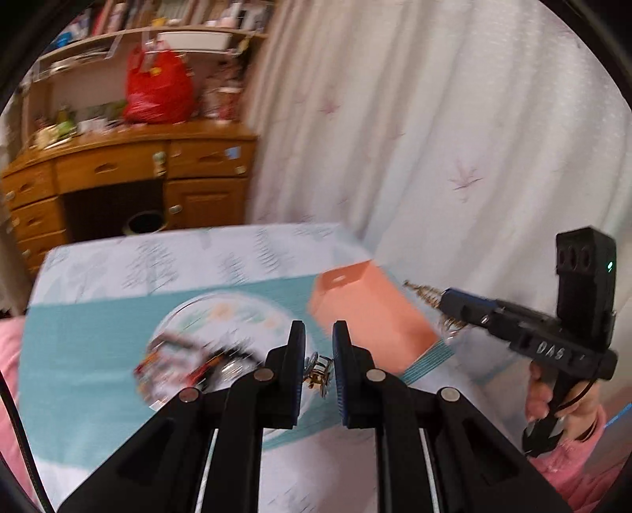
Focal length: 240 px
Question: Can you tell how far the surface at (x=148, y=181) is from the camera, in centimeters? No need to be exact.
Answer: about 72 centimeters

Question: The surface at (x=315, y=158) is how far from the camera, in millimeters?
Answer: about 639 millimeters

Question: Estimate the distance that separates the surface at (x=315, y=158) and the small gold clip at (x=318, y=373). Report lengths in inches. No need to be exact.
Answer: about 25 inches

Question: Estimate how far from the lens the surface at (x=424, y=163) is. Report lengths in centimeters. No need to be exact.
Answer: about 36 centimeters

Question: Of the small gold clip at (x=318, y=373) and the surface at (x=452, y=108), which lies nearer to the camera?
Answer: the small gold clip at (x=318, y=373)

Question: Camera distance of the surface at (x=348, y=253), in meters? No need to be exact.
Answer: about 0.51 meters

